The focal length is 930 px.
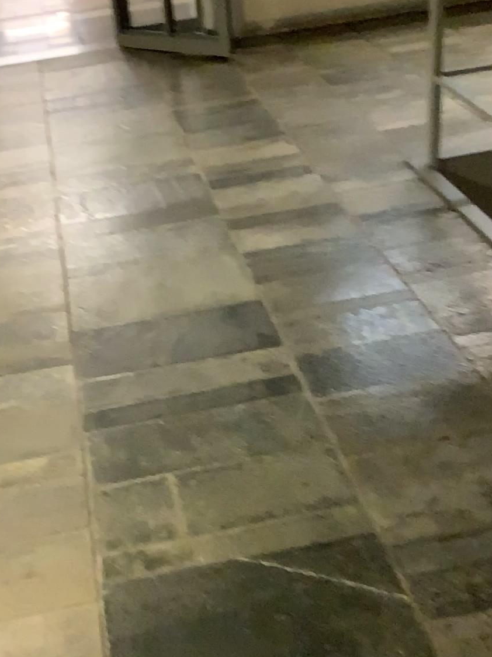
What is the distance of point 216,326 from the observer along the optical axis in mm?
2712

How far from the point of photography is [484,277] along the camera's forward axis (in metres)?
2.83

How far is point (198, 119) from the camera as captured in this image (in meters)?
4.37

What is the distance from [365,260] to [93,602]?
61.6 inches

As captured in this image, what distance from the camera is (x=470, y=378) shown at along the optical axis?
2.38 metres

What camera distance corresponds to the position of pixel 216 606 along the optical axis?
1.78 m

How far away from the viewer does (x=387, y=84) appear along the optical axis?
4604 mm

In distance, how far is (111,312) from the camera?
2827mm

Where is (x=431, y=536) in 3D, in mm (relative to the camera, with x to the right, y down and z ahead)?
(376, 423, 1904)

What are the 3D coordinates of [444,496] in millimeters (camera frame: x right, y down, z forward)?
(423, 360, 2007)

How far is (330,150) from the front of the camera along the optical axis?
12.8ft

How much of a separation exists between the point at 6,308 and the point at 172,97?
213 centimetres

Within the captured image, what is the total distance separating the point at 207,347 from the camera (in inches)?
103

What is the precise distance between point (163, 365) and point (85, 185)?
1440 millimetres

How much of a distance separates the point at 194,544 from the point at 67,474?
402 millimetres

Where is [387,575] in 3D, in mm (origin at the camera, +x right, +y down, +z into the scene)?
(276, 484, 1821)
